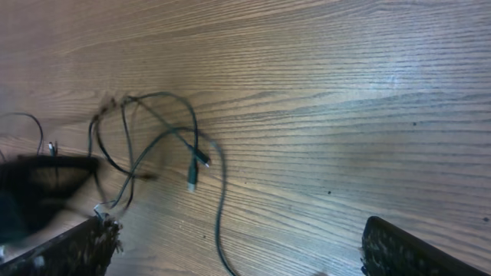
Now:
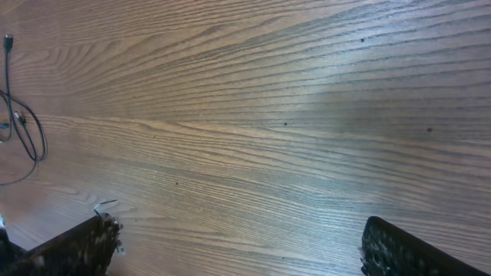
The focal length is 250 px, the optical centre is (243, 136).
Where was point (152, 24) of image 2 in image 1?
[203, 82]
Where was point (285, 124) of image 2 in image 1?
[329, 193]
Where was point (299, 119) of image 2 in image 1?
[344, 190]
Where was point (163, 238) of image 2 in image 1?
out of view
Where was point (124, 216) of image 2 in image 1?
[139, 263]
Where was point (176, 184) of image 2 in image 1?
[203, 237]
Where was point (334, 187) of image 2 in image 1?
hidden
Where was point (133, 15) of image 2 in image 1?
[185, 72]
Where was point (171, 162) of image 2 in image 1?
[201, 214]
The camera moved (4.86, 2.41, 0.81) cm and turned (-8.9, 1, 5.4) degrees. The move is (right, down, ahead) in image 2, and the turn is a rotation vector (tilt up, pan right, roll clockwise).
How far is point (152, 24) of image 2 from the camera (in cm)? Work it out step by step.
In image 1: (203, 82)
Lens distortion: small
Corrected for the turn = (203, 82) rotated by (8.9, -1, -5.4) degrees = (189, 44)
Shift in x = 189 − 152 = 37 px
Pixels from centre = 189 − 243 = -54 px
Depth = (focal length × move right − pixels from centre × move ahead) / shift = (250 × 4.86 − (-54) × 0.81) / 37 = (1215 − (-43.74)) / 37 = 1258.74 / 37 = 34.0 cm
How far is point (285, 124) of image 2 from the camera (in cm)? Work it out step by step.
In image 1: (329, 193)
Lens distortion: small
Corrected for the turn = (329, 193) rotated by (8.9, -1, -5.4) degrees = (326, 145)
Shift in x = 326 − 285 = 41 px
Pixels from centre = 326 − 243 = 83 px
Depth = (focal length × move right − pixels from centre × move ahead) / shift = (250 × 4.86 − 83 × 0.81) / 41 = (1215 − 67.23) / 41 = 1147.77 / 41 = 28.0 cm
